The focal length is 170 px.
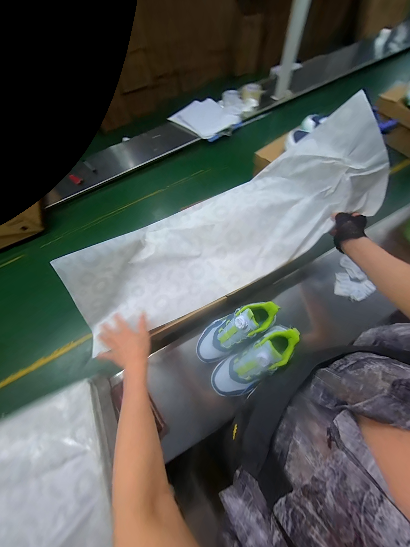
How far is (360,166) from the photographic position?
0.42m

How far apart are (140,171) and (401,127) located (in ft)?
3.73

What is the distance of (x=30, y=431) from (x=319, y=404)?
59.4 cm

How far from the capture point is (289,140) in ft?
1.99

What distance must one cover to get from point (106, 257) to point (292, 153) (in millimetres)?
571

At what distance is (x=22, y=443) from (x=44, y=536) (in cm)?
16.6

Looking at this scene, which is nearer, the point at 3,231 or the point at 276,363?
the point at 276,363

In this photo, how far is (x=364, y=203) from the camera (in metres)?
0.46

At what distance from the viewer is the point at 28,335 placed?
616mm

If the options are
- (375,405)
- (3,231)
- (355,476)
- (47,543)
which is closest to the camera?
(355,476)

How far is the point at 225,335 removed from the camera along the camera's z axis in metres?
0.43

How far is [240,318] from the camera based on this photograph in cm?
40.2

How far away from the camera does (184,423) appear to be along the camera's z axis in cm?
43.2

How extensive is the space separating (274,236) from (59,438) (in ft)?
2.35

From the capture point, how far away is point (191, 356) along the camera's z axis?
51.0cm

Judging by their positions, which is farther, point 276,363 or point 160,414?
point 160,414

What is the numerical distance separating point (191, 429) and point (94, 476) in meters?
0.21

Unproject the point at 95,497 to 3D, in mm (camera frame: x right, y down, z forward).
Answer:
(-213, 434, 334)

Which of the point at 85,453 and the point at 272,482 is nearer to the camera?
the point at 272,482

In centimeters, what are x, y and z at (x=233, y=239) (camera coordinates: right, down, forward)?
(8.3, -10.0, 50.9)

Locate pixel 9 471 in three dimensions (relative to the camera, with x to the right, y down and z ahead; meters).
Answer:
(-0.414, 0.420, 0.365)

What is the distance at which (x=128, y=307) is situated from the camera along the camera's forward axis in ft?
1.55

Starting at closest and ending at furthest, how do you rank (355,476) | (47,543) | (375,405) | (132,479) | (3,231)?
(355,476)
(375,405)
(132,479)
(47,543)
(3,231)
